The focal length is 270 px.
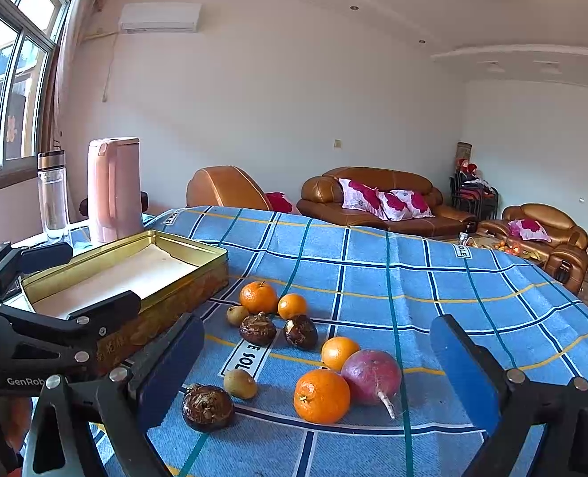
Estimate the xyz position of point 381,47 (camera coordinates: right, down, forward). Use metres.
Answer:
(1.061, -2.449, 2.722)

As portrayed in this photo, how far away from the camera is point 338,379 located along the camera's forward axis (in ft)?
0.605

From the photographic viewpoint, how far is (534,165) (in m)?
2.648

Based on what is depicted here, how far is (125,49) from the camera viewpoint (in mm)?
1716

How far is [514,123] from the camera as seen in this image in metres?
2.822

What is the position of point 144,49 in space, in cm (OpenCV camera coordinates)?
(-144.5, -174.1, 180.3)

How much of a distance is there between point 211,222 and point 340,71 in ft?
9.516

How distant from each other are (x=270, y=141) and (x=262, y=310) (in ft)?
8.440

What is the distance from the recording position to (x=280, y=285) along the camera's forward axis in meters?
0.406

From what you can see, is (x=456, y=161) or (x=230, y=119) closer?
(x=230, y=119)

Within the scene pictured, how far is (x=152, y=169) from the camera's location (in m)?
2.272

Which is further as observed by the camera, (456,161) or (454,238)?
(456,161)

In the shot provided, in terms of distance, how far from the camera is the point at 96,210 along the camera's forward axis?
1.498ft

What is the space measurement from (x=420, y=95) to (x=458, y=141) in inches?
46.51

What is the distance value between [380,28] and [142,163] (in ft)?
10.607

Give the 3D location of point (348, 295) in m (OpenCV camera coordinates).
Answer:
(0.080, 0.085, 0.393)

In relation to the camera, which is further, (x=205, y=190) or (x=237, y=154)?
(x=237, y=154)

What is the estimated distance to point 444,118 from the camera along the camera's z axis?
137.30 inches

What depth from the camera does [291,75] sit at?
97.69 inches

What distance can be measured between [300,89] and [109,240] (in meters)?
2.654

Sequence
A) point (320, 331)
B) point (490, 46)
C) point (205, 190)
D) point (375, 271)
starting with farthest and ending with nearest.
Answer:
point (490, 46)
point (205, 190)
point (375, 271)
point (320, 331)

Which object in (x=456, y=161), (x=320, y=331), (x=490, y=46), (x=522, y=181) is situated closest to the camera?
(x=320, y=331)

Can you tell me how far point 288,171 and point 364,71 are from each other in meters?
1.578
